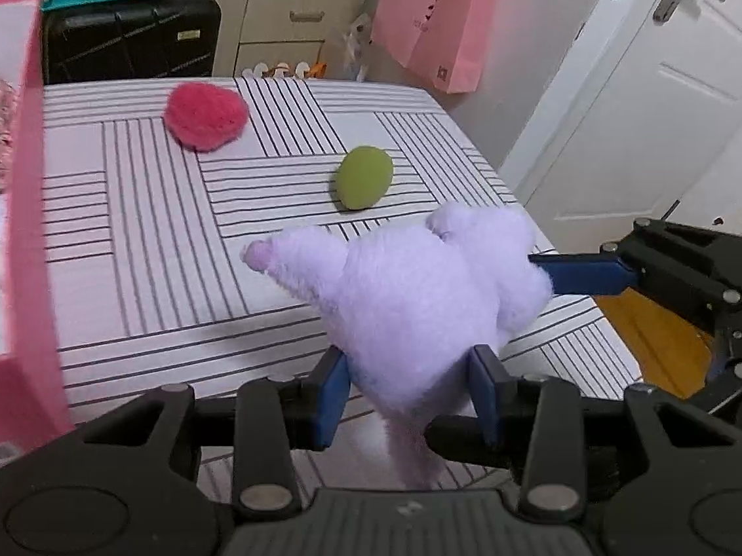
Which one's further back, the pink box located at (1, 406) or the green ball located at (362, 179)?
The green ball
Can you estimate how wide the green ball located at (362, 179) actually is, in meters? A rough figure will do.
0.04 m
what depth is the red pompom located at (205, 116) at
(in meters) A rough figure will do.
0.33 m
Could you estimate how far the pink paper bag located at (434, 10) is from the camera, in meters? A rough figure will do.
0.95 m
